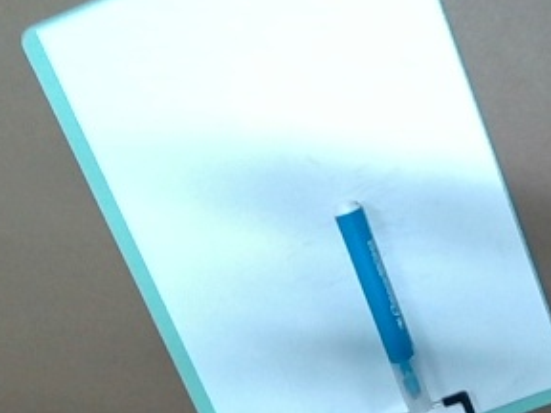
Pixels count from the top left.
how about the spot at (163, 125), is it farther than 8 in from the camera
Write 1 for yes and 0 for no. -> 1
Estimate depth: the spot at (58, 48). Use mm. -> approximately 444 mm
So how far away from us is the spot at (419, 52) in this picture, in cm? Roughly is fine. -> approximately 41 cm
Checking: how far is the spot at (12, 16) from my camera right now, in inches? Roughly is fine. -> approximately 18 in
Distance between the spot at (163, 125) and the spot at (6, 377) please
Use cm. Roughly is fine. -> approximately 19 cm
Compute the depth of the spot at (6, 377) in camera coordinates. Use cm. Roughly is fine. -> approximately 48 cm
